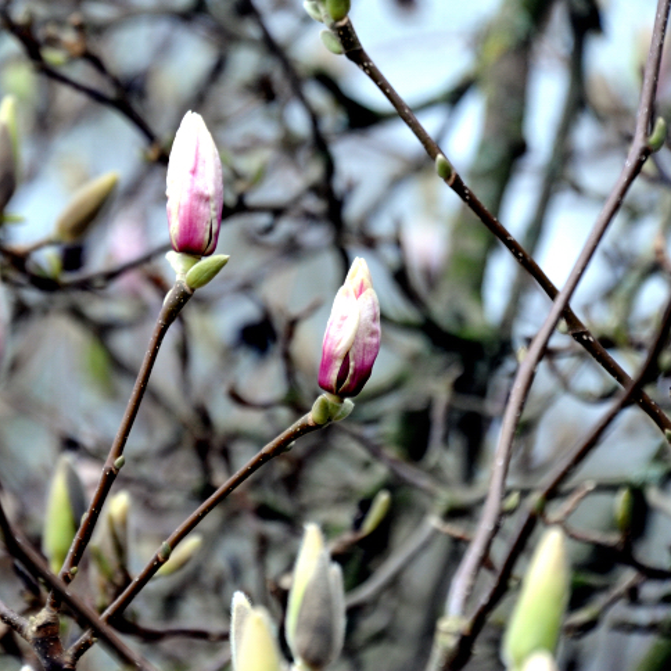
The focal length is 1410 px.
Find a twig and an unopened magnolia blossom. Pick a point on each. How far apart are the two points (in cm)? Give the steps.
Twig: at (125, 426), depth ≈ 39.3 cm
Unopened magnolia blossom: at (194, 189), depth ≈ 40.2 cm
Offset across the image ≈ 7.0 cm
Depth offset = 40.2 − 39.3 = 0.9 cm
Total distance = √(offset across the image² + depth offset²) = √(7.0² + 0.9²) = 7.1 cm
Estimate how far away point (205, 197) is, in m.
0.404
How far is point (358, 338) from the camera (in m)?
0.392
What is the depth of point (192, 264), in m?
0.412
